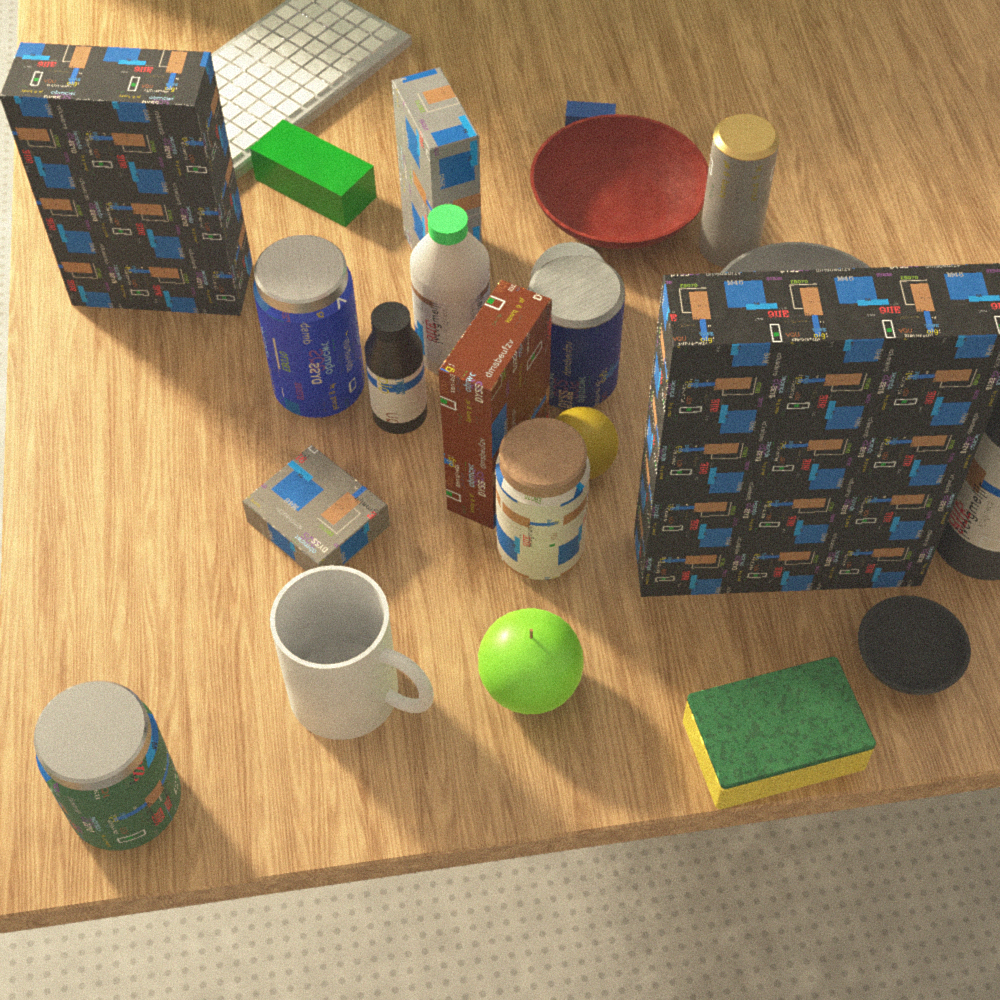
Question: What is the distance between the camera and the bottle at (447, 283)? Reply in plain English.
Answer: Around 121.4 cm.

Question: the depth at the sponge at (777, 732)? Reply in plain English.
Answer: Roughly 107.7 cm from the viewpoint.

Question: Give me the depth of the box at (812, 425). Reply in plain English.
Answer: The depth is 101.4 cm.

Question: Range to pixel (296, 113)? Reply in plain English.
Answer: 146.2 cm.

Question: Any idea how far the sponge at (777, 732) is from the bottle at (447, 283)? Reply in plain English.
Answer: Estimated: 41.9 cm.

